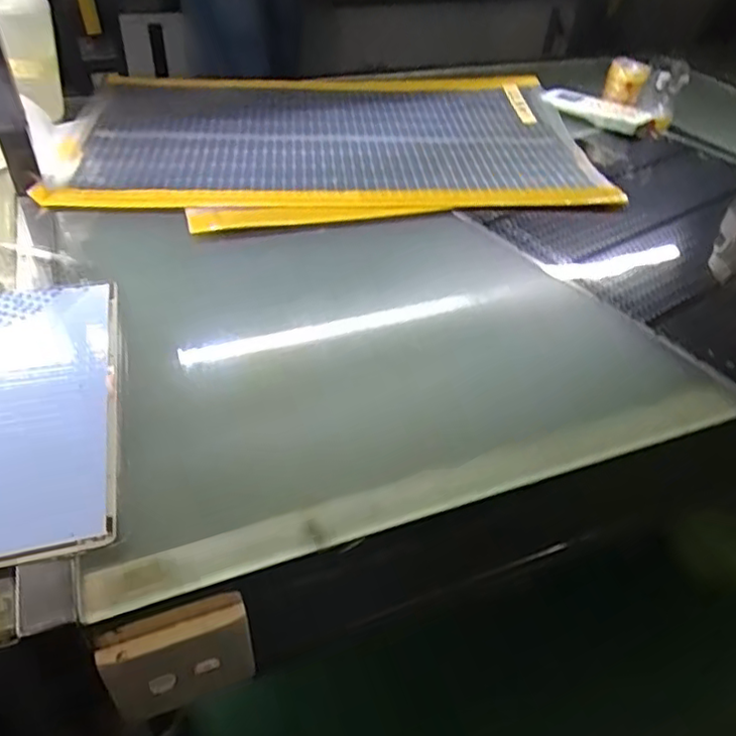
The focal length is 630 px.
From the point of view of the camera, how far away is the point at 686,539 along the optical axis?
126.3 centimetres

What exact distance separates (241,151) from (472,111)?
1.111ft

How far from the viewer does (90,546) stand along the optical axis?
14.29 inches

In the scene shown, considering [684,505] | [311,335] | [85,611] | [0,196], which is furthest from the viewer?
[684,505]

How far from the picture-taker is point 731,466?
1.203 m

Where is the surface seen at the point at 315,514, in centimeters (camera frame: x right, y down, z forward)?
(-3.3, 9.1, 39.2)

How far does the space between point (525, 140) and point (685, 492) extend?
2.654 ft

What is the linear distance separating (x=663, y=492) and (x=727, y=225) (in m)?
0.540

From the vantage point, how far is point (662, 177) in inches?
36.56

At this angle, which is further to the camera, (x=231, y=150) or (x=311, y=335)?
(x=311, y=335)

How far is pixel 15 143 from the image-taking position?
711 mm

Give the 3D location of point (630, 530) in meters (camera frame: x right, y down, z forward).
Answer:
(0.535, 0.332, 1.288)

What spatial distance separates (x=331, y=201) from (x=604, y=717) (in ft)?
3.935

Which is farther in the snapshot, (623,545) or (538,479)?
(623,545)

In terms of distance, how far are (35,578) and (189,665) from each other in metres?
0.106

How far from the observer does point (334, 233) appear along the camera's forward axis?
64.9 centimetres

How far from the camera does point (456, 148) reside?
2.591 feet

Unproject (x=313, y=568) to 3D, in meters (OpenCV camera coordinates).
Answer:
(-0.034, 0.126, 0.397)

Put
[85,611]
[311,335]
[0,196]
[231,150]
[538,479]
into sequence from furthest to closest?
[311,335] → [231,150] → [0,196] → [538,479] → [85,611]

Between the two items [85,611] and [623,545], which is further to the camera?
[623,545]

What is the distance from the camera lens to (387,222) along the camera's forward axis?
664 mm

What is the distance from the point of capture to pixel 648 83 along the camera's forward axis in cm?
88.0

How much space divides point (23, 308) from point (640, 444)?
0.504 m
